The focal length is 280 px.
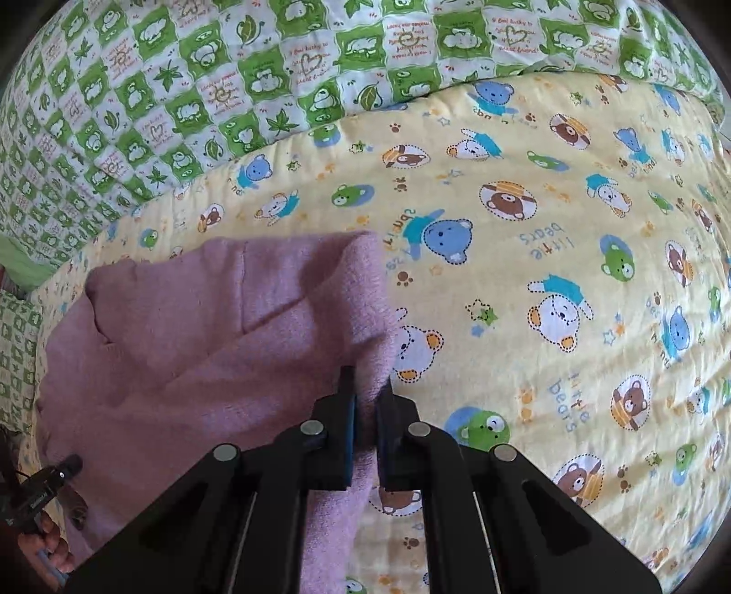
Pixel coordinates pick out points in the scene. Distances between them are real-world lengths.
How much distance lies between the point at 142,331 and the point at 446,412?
0.20 m

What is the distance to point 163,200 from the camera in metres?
0.23

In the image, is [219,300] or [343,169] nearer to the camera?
[219,300]

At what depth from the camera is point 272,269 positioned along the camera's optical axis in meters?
0.13

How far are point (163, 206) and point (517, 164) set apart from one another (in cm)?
32.0

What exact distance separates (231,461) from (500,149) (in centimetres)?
21.0

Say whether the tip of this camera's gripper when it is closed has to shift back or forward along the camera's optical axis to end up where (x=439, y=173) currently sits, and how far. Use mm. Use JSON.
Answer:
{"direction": "forward", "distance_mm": 25}

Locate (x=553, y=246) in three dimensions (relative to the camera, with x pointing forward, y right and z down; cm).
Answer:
(11.7, 9.7, -2.8)

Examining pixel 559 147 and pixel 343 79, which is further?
pixel 343 79

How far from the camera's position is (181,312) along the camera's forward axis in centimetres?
15.5

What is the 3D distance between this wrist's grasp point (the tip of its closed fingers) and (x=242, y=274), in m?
0.08

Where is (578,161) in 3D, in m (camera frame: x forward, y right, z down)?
(0.129, 0.143, -0.094)

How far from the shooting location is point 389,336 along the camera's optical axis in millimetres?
111

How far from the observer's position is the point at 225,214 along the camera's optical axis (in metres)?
0.20

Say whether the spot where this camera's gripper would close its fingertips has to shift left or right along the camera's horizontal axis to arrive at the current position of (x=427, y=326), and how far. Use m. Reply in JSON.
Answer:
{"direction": "right", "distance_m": 0.028}

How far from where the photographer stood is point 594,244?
11.0 cm

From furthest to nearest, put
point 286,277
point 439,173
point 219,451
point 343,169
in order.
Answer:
point 343,169, point 439,173, point 286,277, point 219,451

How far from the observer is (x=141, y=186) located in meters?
0.23

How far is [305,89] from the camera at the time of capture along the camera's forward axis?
170 mm

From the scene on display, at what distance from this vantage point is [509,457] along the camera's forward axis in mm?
60

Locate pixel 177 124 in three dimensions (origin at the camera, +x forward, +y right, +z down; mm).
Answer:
(177, -169, -162)

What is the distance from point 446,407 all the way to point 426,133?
6.77 inches

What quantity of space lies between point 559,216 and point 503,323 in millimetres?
72

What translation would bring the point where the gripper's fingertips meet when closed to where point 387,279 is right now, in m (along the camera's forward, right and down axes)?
(0.005, 0.010, -0.047)

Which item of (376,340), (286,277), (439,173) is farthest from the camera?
(439,173)

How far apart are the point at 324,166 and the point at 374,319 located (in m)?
0.14
